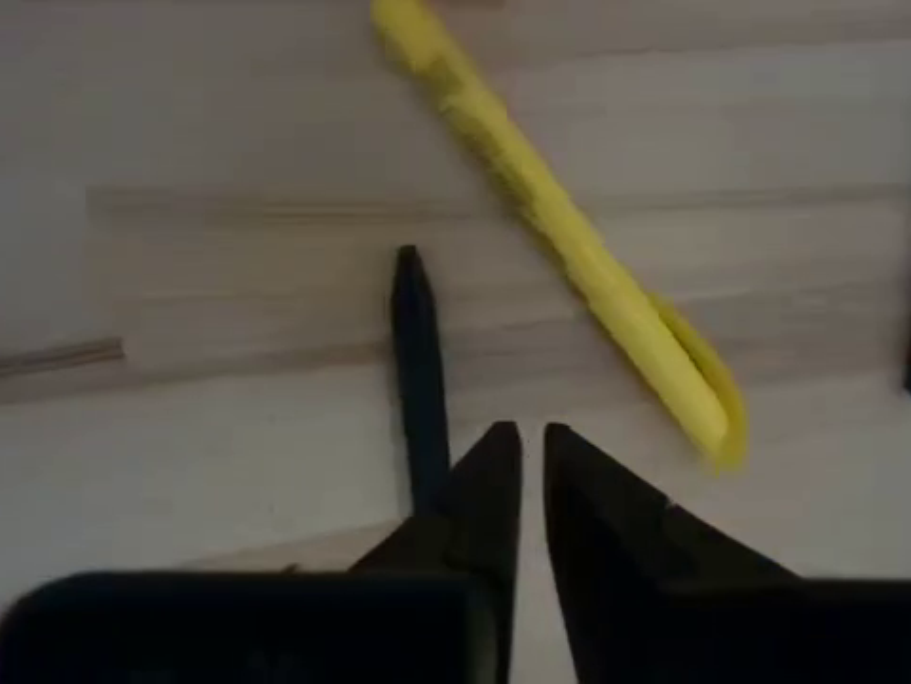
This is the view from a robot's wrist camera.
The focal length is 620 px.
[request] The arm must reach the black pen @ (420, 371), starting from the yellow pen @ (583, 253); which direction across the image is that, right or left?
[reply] Left.
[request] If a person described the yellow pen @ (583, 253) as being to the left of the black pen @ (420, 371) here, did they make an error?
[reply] Yes.
